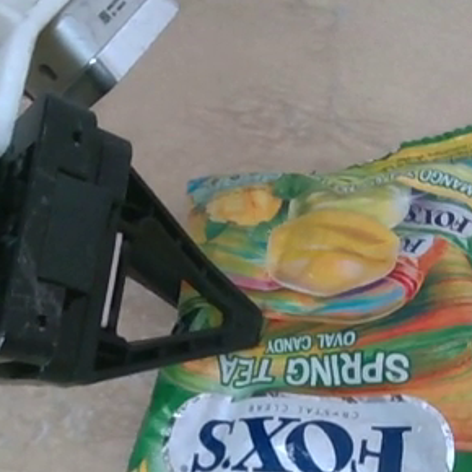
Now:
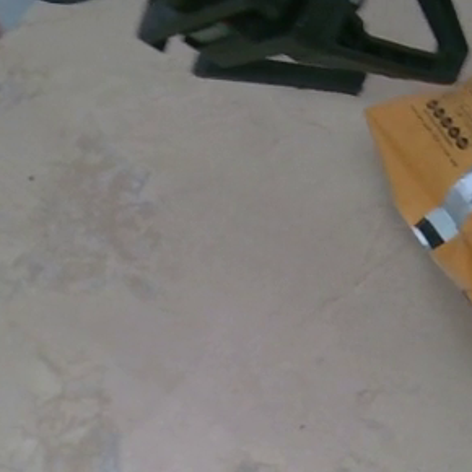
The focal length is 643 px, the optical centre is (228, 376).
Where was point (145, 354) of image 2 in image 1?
out of view
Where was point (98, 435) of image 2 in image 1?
out of view
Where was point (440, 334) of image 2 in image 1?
out of view
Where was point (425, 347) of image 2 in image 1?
out of view
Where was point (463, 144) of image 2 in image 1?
out of view
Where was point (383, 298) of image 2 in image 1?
out of view
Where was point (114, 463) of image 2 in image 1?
out of view
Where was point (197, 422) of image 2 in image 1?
out of view
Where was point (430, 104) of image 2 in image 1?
out of view
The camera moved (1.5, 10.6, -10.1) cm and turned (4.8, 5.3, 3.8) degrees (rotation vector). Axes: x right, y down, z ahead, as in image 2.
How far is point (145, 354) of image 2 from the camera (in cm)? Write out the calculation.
In image 1: out of view, so can't triangulate
Estimated depth: about 32.4 cm
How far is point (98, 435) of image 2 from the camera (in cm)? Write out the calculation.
In image 1: out of view, so can't triangulate
Estimated depth: about 31.2 cm
